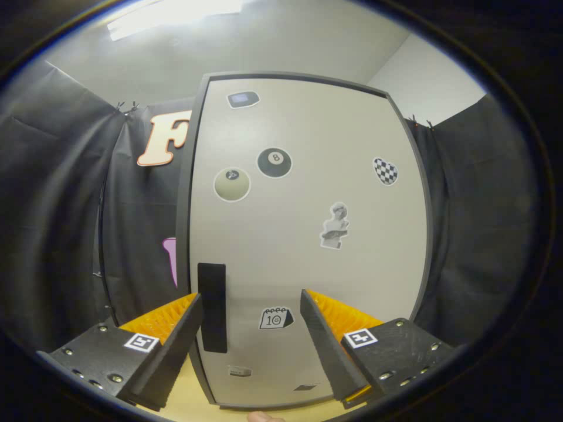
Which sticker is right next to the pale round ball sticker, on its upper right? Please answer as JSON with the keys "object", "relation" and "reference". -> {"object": "black 8-ball sticker", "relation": "next to", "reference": "pale round ball sticker"}
What depth does the camera see the tall cabinet at <307, 234> at in m? Roughly is fine. Tell me briefly. -> Looks like 0.21 m.
How far away from the viewer does the black vertical handle at <212, 308> sit in m? Roughly is fine. Tell me briefly. -> I'd estimate 0.18 m.
Please estimate how far the black vertical handle at <212, 308> lies from the tall cabinet at <307, 234>. (in m) Roughly is fine. Tell me briefly. -> Roughly 0.15 m.
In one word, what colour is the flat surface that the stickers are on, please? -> White
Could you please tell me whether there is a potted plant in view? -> No, there isn't.
Camera distance of point <353, 184> in m? Roughly is fine. Tell me briefly. -> Estimated at 0.23 m.
